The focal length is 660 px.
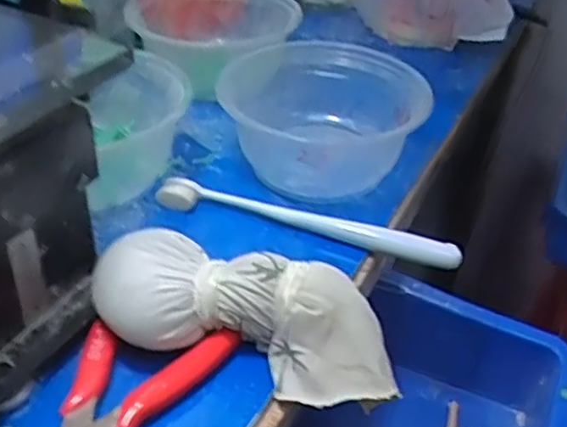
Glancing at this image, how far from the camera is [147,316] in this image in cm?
29.5

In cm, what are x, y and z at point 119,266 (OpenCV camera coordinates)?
(-7.5, 2.4, 30.2)

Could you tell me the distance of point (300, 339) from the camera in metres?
0.306

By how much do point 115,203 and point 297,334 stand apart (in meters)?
0.164

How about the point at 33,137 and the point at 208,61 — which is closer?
the point at 33,137

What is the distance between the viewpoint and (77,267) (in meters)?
0.332

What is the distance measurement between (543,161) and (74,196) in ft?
2.403

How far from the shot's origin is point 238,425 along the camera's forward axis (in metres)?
0.294

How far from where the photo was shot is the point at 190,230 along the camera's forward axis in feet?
1.359

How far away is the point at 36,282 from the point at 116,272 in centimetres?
3.9

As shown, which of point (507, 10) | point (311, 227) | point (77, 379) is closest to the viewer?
point (77, 379)

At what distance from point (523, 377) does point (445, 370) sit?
0.054 metres

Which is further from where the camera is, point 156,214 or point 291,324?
point 156,214

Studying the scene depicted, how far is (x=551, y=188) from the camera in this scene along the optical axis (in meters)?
0.939

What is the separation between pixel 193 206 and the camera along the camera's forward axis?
1.340ft

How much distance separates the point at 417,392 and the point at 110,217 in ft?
0.824

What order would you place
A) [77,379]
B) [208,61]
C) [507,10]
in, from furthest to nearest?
1. [507,10]
2. [208,61]
3. [77,379]

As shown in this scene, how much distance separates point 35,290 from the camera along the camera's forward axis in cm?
30.9

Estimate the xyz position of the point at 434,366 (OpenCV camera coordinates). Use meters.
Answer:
(0.109, 0.110, 0.480)

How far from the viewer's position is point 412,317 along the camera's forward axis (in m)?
0.462

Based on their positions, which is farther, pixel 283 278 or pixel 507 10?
pixel 507 10

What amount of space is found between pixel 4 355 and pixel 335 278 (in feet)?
0.510

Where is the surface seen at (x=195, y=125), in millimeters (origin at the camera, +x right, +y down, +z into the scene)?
(-67, -67, 500)
